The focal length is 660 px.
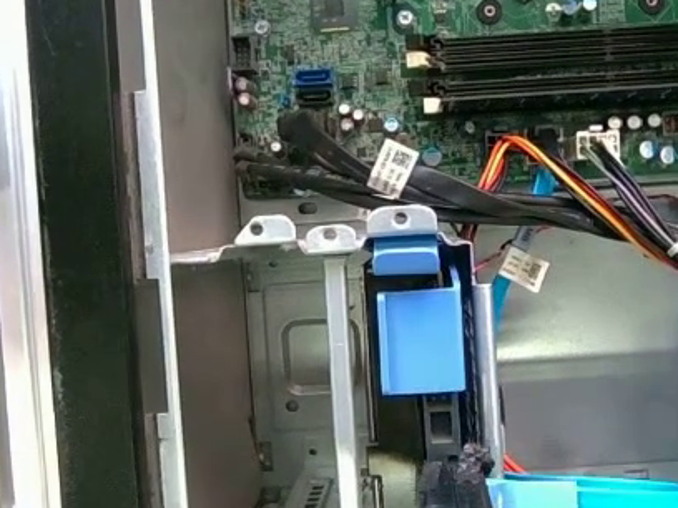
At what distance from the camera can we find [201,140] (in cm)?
25.5

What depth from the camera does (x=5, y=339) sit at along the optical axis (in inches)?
13.69

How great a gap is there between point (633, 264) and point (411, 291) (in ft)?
0.630

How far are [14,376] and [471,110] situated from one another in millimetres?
261

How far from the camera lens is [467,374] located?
171mm

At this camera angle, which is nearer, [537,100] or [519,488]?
[519,488]

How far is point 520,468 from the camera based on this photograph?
0.308 m

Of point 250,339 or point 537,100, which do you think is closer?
point 537,100

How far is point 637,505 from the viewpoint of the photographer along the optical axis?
157 mm

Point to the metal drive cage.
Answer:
(294, 236)

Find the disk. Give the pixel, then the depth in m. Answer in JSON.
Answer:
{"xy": [419, 332], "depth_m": 0.163}

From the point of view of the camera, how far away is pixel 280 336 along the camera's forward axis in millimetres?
325

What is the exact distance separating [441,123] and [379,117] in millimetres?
28

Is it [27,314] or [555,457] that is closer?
[555,457]

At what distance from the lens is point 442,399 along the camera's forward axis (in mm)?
170

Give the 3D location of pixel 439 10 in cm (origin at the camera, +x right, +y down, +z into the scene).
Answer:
(4.6, -11.2, 29.5)

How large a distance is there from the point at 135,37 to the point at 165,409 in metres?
0.088

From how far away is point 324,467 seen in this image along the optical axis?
323 mm

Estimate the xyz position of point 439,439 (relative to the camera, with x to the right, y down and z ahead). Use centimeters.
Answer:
(2.6, 4.8, 17.1)
